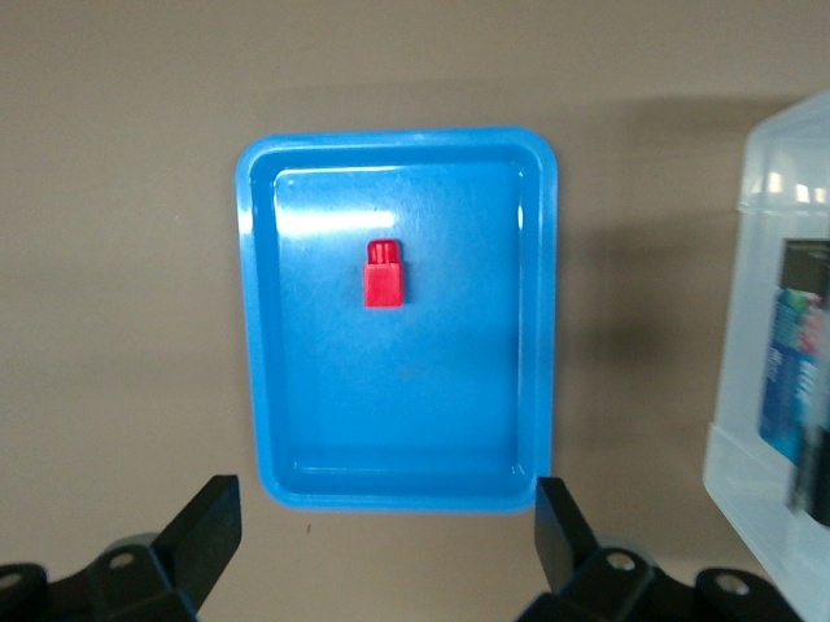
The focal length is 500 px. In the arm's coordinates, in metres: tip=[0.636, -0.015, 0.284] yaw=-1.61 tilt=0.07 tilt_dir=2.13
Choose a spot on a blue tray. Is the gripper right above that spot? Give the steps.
Blue tray: at (416, 404)
Spot straight below the gripper: (427, 342)
Error right in the image ≈ -0.011 m
Error up in the image ≈ -0.060 m
Image right, in the arm's axes = (cos(yaw), sin(yaw)) = (cos(-1.61), sin(-1.61)) = (-0.039, -0.999)
Image up, in the arm's axes = (-sin(yaw), cos(yaw)) = (0.999, -0.039)
Move = error right × image right + error up × image up = -0.011 × (-0.039, -0.999) + (-0.060) × (0.999, -0.039) = (-0.060, 0.013) m
Target = tip + move = (0.636, -0.015) + (-0.060, 0.013) = (0.576, -0.002) m
Distance to move = √((-0.060)² + 0.013²) = 0.061 m
Lined up (within 0.02 m)? 0.061 ≥ 0.02, so no
